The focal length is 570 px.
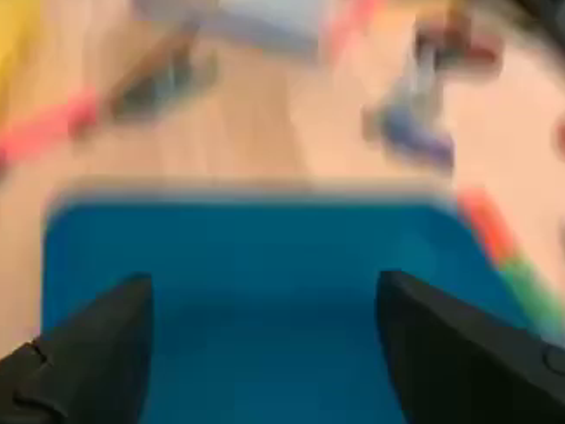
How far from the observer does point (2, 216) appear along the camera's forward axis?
0.273m

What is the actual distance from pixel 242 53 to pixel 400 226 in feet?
0.657

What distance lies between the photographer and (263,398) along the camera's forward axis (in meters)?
0.249

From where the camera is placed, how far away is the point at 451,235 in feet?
1.053

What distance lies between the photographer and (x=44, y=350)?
0.225 ft

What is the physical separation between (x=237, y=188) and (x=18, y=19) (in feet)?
0.601

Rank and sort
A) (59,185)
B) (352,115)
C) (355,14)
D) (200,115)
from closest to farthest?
(59,185) < (200,115) < (352,115) < (355,14)

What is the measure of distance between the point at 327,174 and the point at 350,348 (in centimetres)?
12.3

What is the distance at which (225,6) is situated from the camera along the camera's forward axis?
17.96 inches

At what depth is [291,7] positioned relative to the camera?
44.5 centimetres

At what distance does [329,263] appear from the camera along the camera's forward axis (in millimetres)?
304

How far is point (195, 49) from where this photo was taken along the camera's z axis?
420 mm

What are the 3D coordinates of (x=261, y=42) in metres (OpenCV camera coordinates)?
(-0.018, -0.137, 0.453)

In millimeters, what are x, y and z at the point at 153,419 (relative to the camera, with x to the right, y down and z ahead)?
(-53, 85, 228)

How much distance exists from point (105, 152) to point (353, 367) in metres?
0.183

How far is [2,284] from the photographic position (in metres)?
0.249

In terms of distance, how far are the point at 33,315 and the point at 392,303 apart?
0.639 ft

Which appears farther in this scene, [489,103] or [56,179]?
[489,103]

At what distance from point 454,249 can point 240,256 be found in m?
0.118

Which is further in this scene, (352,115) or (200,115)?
(352,115)

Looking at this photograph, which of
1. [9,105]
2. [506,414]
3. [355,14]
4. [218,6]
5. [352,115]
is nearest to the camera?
[506,414]

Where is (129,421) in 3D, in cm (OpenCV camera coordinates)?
(-2.4, 3.2, 8.5)

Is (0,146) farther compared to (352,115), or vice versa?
(352,115)
